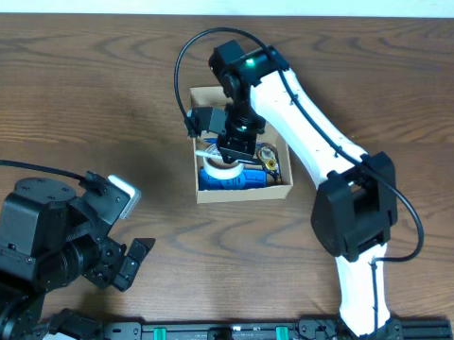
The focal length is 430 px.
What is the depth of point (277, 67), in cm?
59.9
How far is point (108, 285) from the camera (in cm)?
52.5
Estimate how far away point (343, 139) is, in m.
0.532
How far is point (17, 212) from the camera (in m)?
0.390
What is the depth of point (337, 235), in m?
0.519
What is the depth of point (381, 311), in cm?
65.8
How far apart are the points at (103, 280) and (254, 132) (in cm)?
35.9
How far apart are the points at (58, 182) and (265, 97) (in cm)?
28.9
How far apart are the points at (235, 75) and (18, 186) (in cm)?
33.4
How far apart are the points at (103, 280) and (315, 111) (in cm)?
33.9
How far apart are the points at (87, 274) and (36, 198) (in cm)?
16.5
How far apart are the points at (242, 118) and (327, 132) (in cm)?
19.3
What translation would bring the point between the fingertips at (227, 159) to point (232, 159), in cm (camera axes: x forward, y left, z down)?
-1.7, -0.8, 0.0
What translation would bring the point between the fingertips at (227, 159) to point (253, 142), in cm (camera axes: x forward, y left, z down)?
-9.0, -4.3, -2.8
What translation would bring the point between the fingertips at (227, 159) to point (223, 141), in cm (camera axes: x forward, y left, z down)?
-10.2, 1.1, -2.9
